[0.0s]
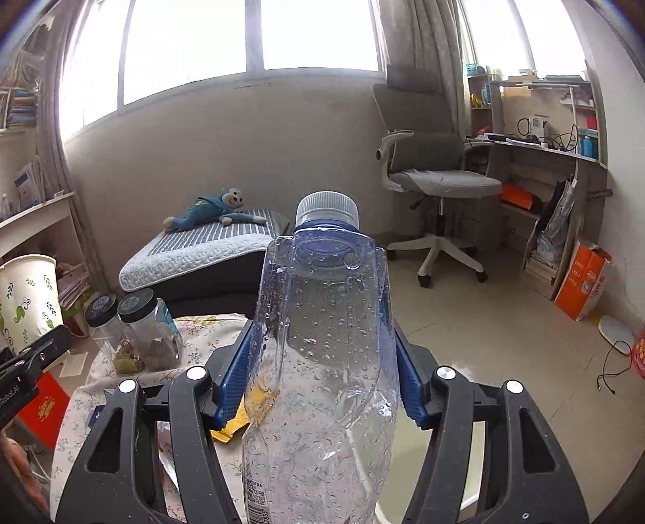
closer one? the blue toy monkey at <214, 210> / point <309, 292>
Between the blue toy monkey at <214, 210> and point <309, 292>, the one more in the foreground is point <309, 292>.
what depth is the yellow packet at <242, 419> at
In this image, the depth of the yellow packet at <242, 419> is roughly 31.1 cm.
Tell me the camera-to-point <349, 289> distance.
Point <349, 289> is at a depth of 9.4 cm.
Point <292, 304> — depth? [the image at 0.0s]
Measured from the camera, point <292, 304> is 9.4 cm away.
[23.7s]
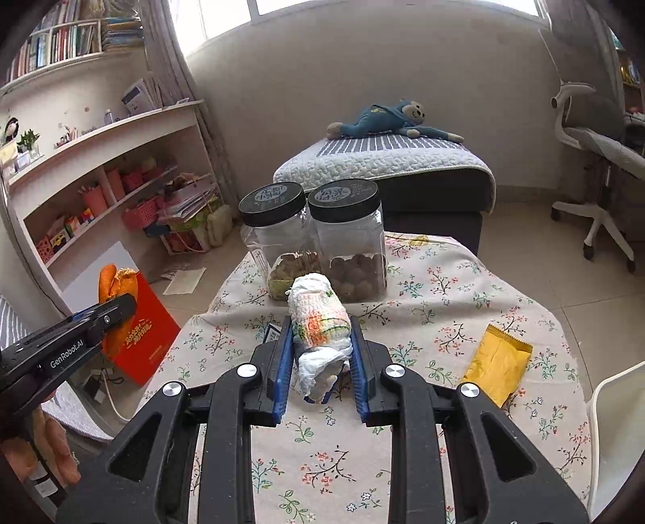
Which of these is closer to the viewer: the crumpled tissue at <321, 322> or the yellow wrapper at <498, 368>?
The nearer to the camera, of the crumpled tissue at <321, 322> and the yellow wrapper at <498, 368>, is the crumpled tissue.
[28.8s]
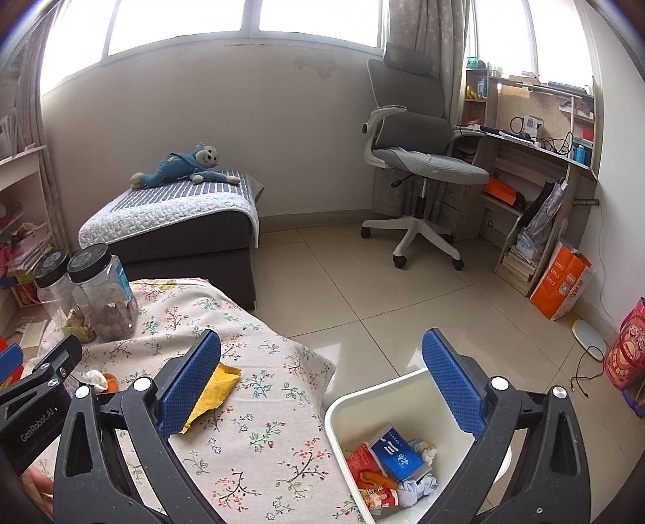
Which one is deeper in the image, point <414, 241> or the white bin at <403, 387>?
Comparing how far the white bin at <403, 387> and point <414, 241> are from the camera, the farther is point <414, 241>.
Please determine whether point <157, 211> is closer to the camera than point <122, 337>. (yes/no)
No
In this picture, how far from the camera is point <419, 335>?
The depth of point <419, 335> is 74.1 cm.
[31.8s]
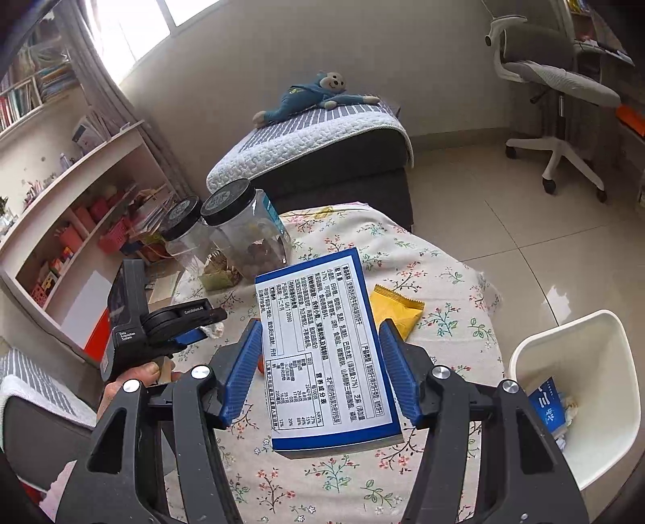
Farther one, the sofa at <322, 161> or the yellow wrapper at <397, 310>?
Ranking the sofa at <322, 161> and the yellow wrapper at <397, 310> by depth, the farther comes out as the sofa.
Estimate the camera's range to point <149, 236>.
The depth of point <149, 236> is 103.8 cm.
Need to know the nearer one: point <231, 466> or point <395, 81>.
Of point <231, 466> and point <395, 81>, the camera is closer to point <231, 466>.
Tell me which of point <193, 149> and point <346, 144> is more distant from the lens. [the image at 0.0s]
Of point <193, 149> and point <346, 144>, the more distant from the viewpoint is point <346, 144>.
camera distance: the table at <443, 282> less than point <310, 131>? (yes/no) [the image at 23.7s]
Yes
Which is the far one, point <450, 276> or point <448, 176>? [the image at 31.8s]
As for point <450, 276> and point <448, 176>, the farther away is point <448, 176>.
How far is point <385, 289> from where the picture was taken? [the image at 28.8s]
Point <385, 289> is at a depth of 94.6 cm.
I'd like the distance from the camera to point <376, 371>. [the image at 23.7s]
The range from the camera to point <376, 371> is 7.9 cm.
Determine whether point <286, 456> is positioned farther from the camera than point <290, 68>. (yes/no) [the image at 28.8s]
No
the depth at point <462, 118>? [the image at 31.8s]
Point <462, 118> appears at a camera distance of 95.1 cm.
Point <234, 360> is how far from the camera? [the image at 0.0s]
Along the camera's viewing axis, point <234, 360> is 8.4 cm out.
